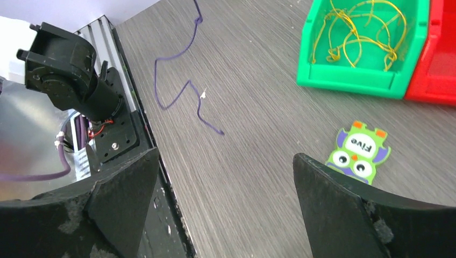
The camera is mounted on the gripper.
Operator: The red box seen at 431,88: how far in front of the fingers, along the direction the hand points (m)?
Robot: ~0.108 meters
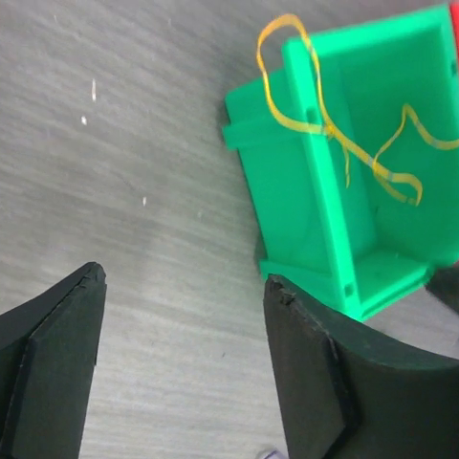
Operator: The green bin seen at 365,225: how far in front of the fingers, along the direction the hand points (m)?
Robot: ~0.116 meters
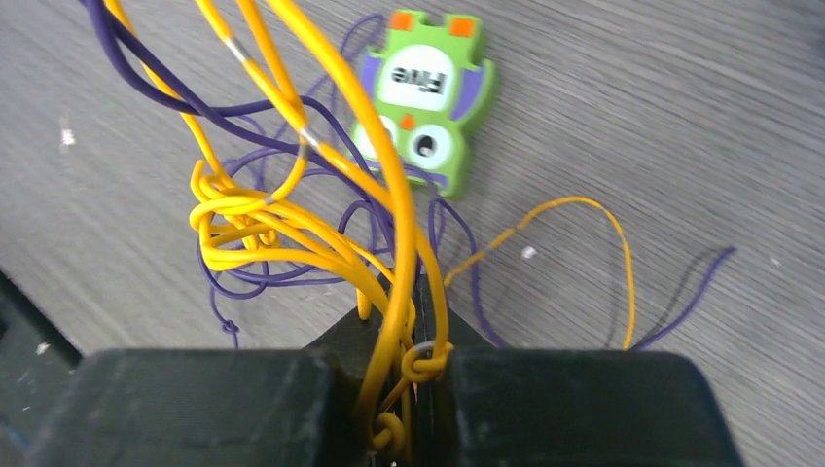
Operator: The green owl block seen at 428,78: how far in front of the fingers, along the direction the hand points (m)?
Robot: ~0.068 meters
